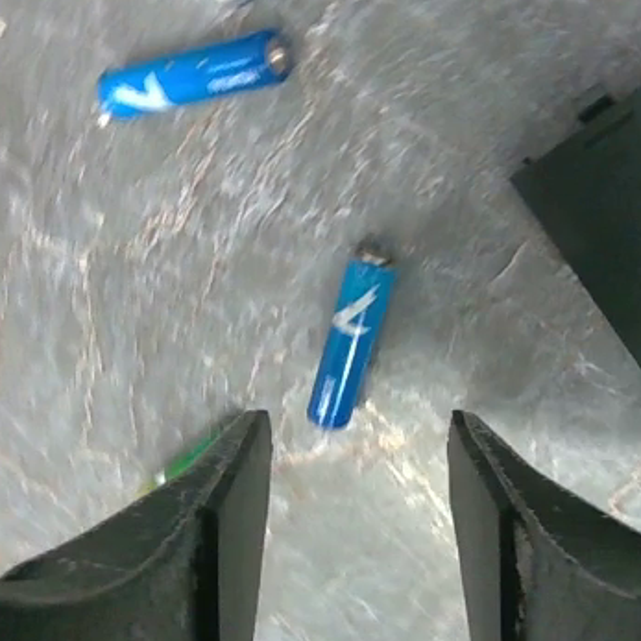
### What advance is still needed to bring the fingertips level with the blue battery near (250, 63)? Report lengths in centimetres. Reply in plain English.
About 4.5 centimeters.

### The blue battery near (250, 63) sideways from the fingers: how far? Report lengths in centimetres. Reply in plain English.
Estimate: 1.9 centimeters left.

